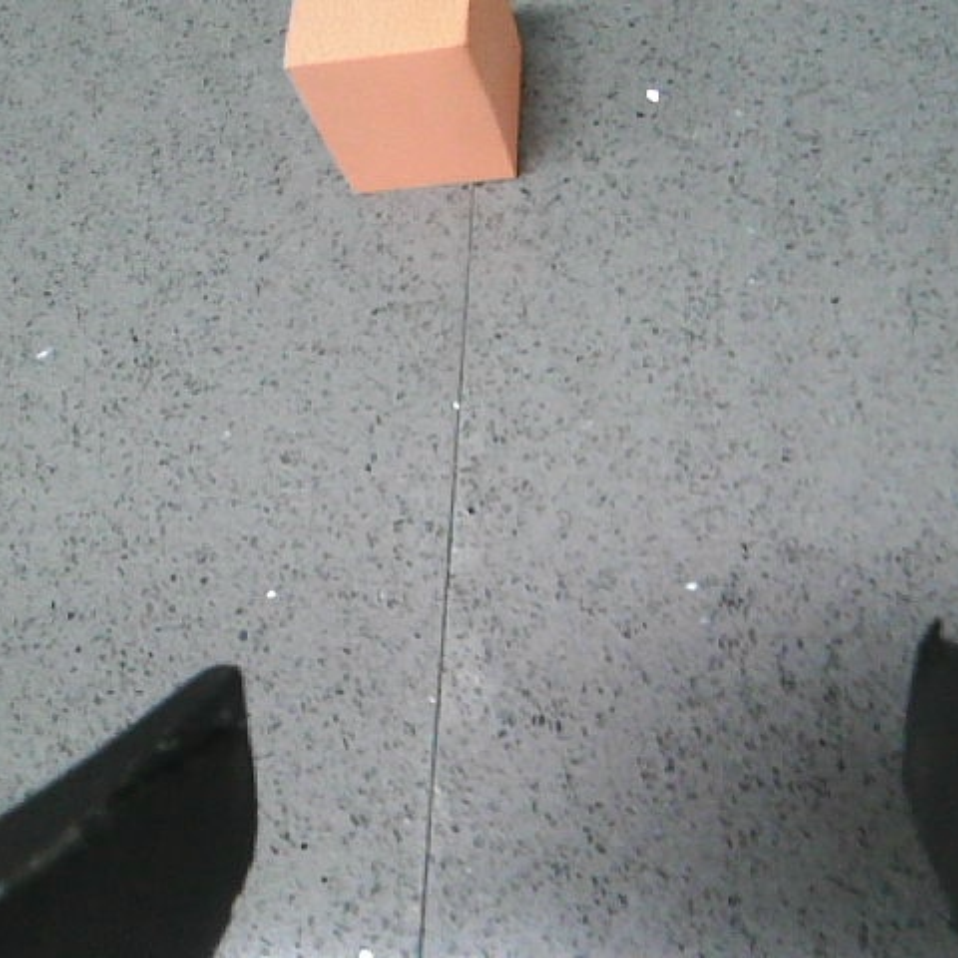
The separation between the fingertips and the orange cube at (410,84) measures 246 mm.
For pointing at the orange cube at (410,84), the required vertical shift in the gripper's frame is up.
